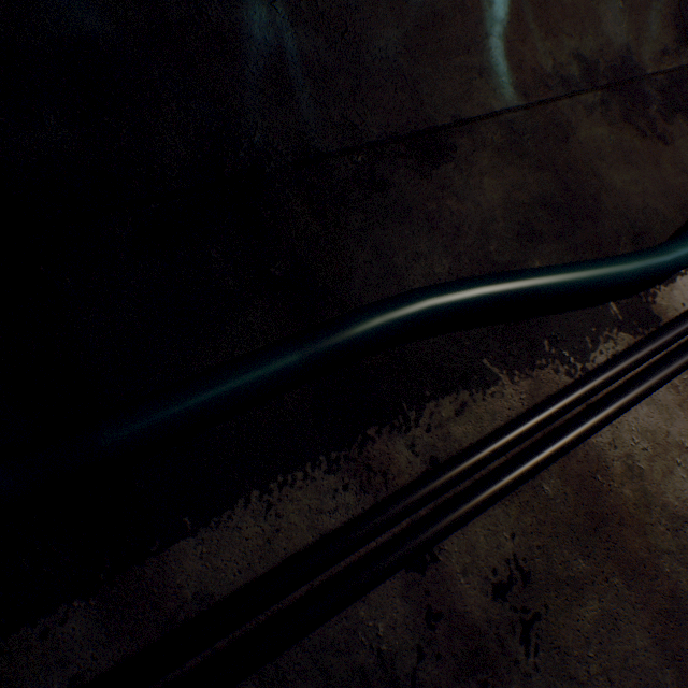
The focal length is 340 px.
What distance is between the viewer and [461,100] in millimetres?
1383

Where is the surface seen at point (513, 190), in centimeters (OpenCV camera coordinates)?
(68, -62, 139)

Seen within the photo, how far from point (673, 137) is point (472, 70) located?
117 cm

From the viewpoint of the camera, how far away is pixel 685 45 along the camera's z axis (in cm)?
185

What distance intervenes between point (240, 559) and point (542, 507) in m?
0.90

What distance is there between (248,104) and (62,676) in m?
1.57

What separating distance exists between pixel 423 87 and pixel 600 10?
1135mm

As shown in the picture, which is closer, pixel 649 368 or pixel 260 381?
pixel 260 381

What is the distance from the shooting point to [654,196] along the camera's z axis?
5.20ft

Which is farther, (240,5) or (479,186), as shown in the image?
(479,186)

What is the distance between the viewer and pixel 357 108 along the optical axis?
124 cm

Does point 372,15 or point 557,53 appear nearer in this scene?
point 372,15

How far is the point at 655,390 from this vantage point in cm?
119

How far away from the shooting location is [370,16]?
48.8 inches

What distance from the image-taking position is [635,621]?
102cm

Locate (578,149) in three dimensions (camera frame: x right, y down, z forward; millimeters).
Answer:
(1045, -863, 1530)

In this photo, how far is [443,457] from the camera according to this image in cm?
105

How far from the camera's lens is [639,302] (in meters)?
1.39

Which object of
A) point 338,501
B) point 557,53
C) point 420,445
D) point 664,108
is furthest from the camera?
point 664,108

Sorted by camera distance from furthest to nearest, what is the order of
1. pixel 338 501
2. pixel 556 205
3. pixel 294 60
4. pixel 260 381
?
pixel 556 205 → pixel 294 60 → pixel 338 501 → pixel 260 381

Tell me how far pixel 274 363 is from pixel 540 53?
5.93 feet

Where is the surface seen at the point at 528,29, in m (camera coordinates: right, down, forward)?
(0.80, -1.36, 1.49)

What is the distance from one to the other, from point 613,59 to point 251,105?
181 centimetres
